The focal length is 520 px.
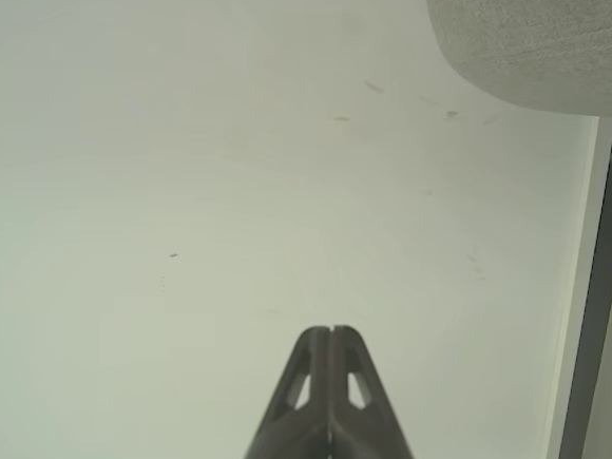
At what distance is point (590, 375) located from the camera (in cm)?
69.7

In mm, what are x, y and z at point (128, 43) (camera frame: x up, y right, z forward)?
(185, -178, 554)

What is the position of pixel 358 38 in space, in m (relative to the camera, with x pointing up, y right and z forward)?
(0.197, 0.055, 0.556)

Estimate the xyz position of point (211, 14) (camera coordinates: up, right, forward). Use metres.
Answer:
(0.214, -0.094, 0.549)

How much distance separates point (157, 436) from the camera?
2.022 feet

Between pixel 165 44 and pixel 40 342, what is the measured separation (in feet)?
1.16

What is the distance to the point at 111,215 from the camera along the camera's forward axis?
0.59m

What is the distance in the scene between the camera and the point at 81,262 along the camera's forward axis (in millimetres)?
597

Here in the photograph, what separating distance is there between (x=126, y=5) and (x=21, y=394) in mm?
440

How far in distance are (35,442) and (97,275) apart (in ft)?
0.71

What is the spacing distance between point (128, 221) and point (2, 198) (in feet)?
0.42

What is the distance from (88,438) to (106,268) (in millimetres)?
209

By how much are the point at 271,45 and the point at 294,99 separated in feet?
0.19

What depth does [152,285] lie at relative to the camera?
611 mm

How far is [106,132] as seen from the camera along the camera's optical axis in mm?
573

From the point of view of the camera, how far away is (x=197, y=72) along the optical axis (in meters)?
0.56

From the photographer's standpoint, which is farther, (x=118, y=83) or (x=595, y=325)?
(x=595, y=325)

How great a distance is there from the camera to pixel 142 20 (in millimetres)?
549

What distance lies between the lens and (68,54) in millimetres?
552

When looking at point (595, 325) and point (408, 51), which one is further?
point (595, 325)
